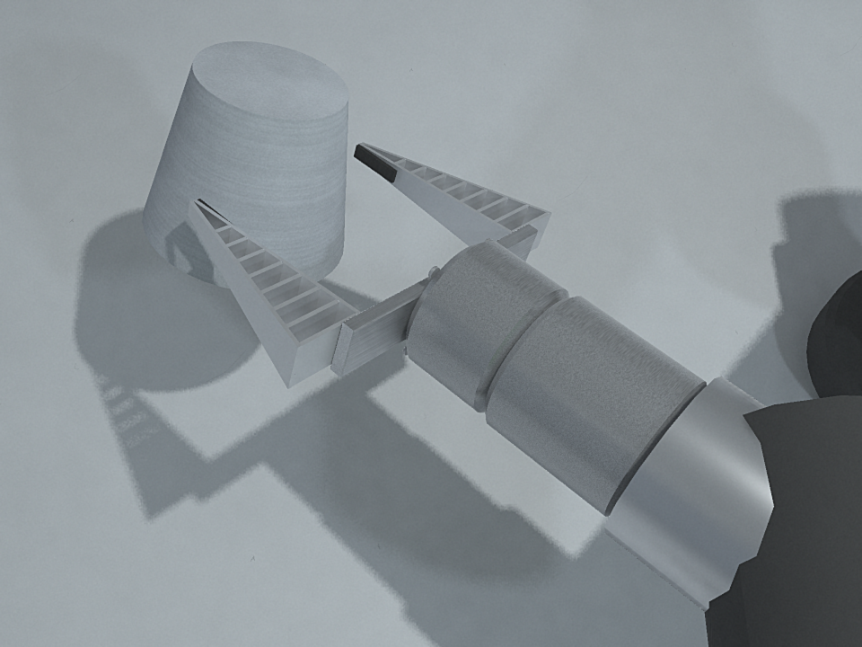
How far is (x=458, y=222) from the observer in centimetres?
41.5

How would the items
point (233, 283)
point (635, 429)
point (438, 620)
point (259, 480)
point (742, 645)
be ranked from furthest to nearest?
point (259, 480) > point (438, 620) > point (233, 283) > point (635, 429) > point (742, 645)

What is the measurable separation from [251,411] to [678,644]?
0.848ft

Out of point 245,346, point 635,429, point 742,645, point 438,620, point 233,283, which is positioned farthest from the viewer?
point 245,346

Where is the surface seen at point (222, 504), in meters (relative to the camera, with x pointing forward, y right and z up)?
(0.508, -0.112, -0.097)

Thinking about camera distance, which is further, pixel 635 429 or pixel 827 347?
pixel 827 347

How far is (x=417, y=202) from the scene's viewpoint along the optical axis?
426mm

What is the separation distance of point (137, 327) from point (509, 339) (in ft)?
0.993

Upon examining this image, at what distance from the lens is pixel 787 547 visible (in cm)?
28.0

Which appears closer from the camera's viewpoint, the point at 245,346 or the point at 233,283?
the point at 233,283

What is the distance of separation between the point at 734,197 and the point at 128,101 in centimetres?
40.7

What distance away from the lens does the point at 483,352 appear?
1.091ft

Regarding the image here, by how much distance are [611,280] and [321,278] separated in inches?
9.04

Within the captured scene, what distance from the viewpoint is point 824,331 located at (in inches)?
21.05

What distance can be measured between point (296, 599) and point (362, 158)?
0.226 metres

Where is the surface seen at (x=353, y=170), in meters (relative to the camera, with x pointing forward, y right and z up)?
(0.617, -0.051, 0.100)

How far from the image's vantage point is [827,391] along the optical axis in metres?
0.535

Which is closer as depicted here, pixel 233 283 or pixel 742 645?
pixel 742 645

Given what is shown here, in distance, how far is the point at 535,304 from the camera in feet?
1.096

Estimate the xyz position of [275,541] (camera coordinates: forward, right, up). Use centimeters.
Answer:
(50.0, -8.2, -11.5)

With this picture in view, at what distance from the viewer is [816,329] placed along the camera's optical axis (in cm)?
55.0

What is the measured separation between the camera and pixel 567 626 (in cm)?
48.3

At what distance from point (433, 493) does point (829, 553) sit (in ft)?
0.879
